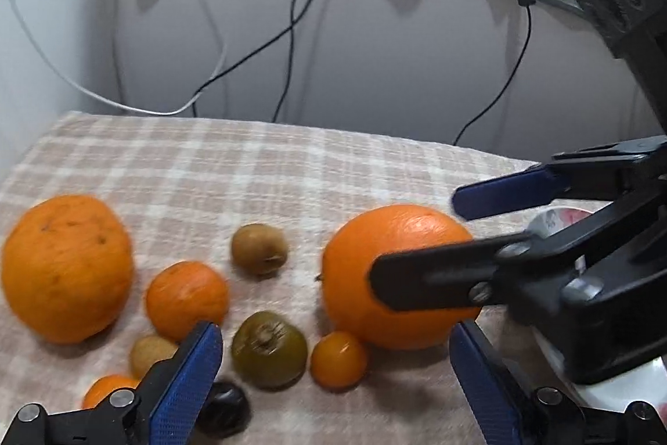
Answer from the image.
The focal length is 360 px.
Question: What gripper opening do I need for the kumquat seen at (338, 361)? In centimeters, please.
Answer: 2.4 cm.

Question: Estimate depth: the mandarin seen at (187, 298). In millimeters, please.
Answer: 137 mm.

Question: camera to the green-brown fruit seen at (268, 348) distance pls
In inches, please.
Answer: 5.2 in.

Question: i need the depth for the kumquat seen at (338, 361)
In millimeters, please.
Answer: 138 mm.

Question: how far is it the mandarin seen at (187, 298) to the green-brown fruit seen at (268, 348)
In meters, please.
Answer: 0.040 m.

